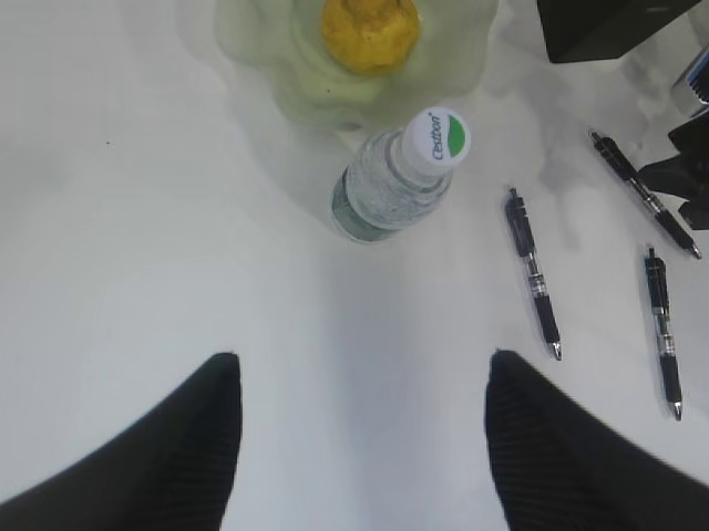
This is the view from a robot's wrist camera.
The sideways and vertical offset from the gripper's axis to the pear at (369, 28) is 1 centimetre right and 8 centimetres up.
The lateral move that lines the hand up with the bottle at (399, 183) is 2 centimetres right.
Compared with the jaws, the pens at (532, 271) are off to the right.
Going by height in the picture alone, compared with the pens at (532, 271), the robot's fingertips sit lower.
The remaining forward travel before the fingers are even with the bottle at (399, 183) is 19 centimetres.
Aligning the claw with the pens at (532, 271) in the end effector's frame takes 14 centimetres right and 11 centimetres down.
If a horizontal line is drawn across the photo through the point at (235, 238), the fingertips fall below it.
